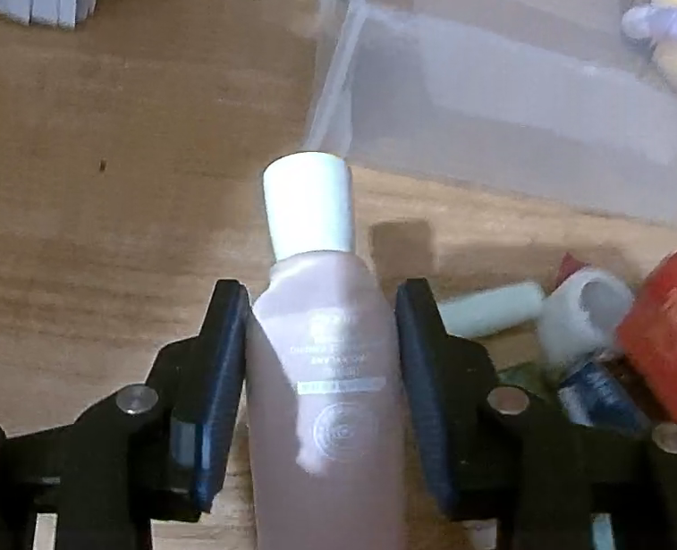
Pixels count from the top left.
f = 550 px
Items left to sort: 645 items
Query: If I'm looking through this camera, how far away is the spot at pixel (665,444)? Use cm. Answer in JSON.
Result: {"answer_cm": 7.0}
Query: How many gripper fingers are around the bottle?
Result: Two.
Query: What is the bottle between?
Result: The two black gripper jaws.
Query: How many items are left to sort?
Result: 645 items.
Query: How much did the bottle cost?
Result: Can't tell from the photo.
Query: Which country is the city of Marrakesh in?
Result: Marrakesh is in Morocco.
